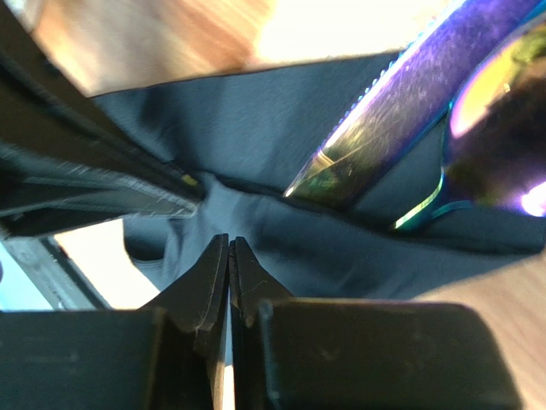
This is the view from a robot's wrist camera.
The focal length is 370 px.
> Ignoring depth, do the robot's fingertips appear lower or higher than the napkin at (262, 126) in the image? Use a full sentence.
The robot's fingertips are lower in the image.
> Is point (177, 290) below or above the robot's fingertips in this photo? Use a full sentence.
Point (177, 290) appears below the robot's fingertips in the photo.
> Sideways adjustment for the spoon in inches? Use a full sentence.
Measured left/right from the fingertips, the spoon sits 2.7 inches to the right.
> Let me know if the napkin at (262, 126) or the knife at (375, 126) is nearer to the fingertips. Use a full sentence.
The jaws are nearer to one of the napkin and the knife, namely the napkin.
